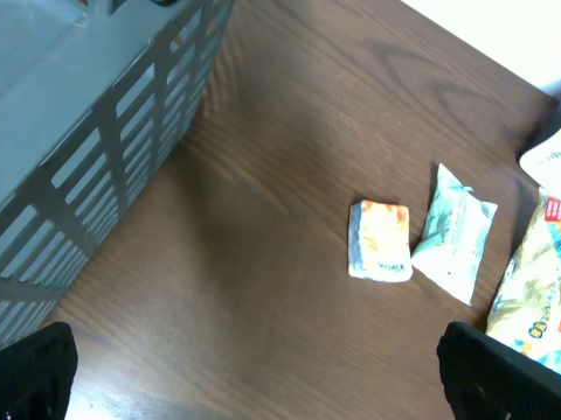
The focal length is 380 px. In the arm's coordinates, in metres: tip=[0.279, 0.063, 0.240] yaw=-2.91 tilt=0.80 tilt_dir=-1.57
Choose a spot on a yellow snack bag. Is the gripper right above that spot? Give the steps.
Yellow snack bag: pixel (556, 319)
Spot straight below the gripper: (183, 337)
Gap right in the image: about 0.334 m
Gap up in the image: about 0.020 m
Image right, in the arm's axes = (cos(yaw), sin(yaw)) = (cos(-2.91), sin(-2.91)) = (-0.973, -0.230)
Image up, in the arm's axes = (-sin(yaw), cos(yaw)) = (0.230, -0.973)
Move = gap right * image right + gap up * image up = 0.334 * (-0.973, -0.230) + 0.020 * (0.230, -0.973) = (-0.320, -0.096) m
Target = tip + move = (0.279, 0.063) + (-0.320, -0.096) = (-0.041, -0.033) m
Distance to move = sqrt((-0.320)^2 + (-0.096)^2) = 0.334 m
Lined up (within 0.02 m)? 0.334 >= 0.02, so no
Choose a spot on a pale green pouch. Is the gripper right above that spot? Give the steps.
Pale green pouch: pixel (447, 256)
Spot straight below the gripper: (183, 337)
Gap right in the image: about 0.241 m
Gap up in the image: about 0.078 m
Image right, in the arm's axes = (cos(yaw), sin(yaw)) = (cos(-2.91), sin(-2.91)) = (-0.973, -0.230)
Image up, in the arm's axes = (-sin(yaw), cos(yaw)) = (0.230, -0.973)
Move = gap right * image right + gap up * image up = 0.241 * (-0.973, -0.230) + 0.078 * (0.230, -0.973) = (-0.217, -0.131) m
Target = tip + move = (0.279, 0.063) + (-0.217, -0.131) = (0.062, -0.068) m
Distance to move = sqrt((-0.217)^2 + (-0.131)^2) = 0.253 m
Lined up (within 0.02 m)? 0.253 >= 0.02, so no
